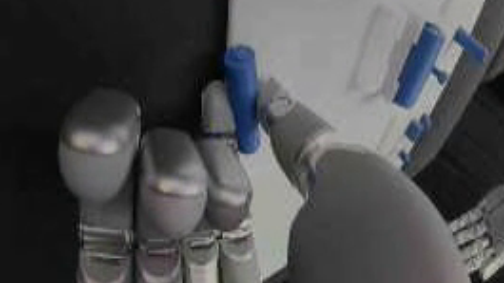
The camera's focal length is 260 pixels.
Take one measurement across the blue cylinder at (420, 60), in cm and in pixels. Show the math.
Actual size ≈ 6.5 cm
Edge pixels: (398, 105), (437, 27)
Size in pixels = √((437 - 398)² + (105 - 27)²) = 87 px
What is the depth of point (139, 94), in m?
0.111
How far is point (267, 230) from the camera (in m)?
0.260
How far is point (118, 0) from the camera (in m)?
0.082
